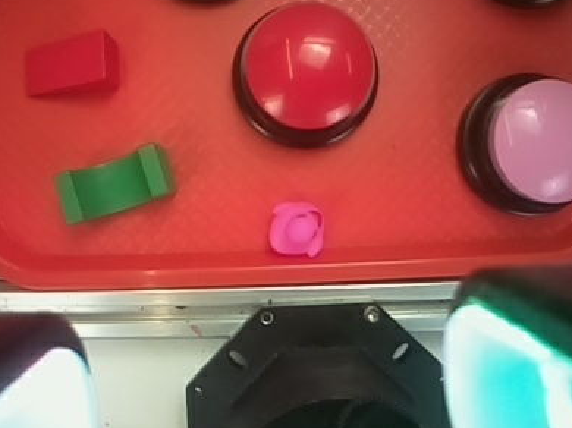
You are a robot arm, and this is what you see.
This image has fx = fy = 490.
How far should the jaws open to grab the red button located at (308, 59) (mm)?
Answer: approx. 77 mm
